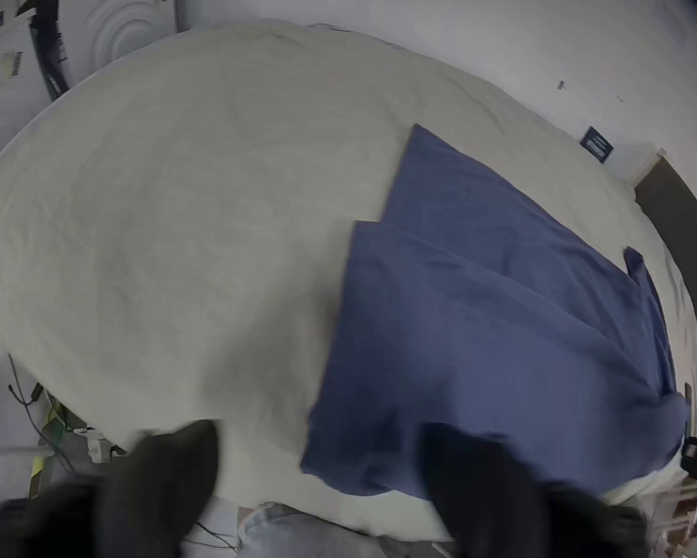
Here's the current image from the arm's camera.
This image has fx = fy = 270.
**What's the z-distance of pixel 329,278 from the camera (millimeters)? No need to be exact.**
Around 170mm.

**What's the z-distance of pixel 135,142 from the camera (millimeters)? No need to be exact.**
Around 205mm.

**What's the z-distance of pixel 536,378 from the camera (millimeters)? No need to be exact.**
Around 170mm.

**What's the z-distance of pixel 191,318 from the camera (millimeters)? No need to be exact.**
Around 138mm.

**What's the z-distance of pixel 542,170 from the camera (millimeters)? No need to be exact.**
Around 368mm.

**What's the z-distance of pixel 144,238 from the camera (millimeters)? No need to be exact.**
Around 155mm.

